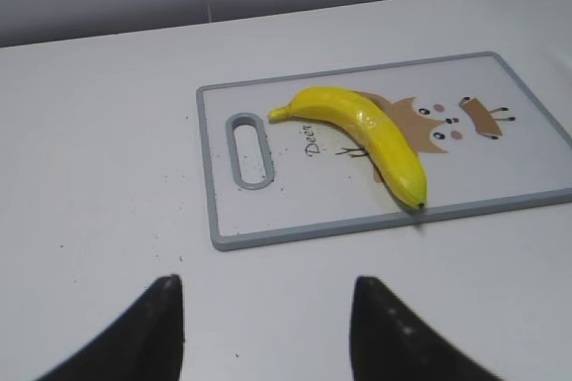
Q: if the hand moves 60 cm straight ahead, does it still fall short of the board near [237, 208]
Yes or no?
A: no
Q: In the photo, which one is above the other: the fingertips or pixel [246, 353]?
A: the fingertips
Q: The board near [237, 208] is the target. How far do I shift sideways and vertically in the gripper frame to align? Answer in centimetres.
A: 2.2 cm left; 11.2 cm down
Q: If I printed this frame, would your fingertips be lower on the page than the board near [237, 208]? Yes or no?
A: yes
